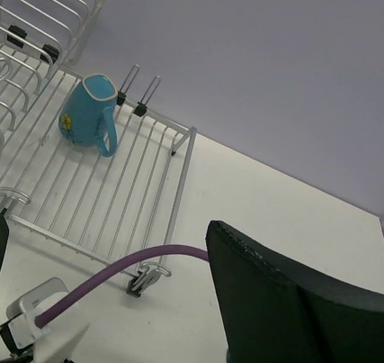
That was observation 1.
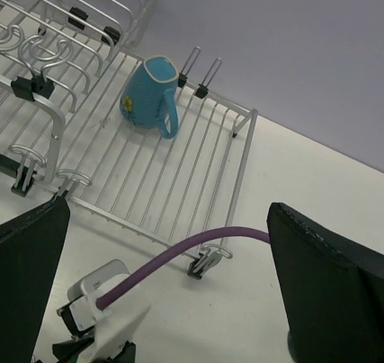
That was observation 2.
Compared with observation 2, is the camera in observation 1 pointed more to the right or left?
right
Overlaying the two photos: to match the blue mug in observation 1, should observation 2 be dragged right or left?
left
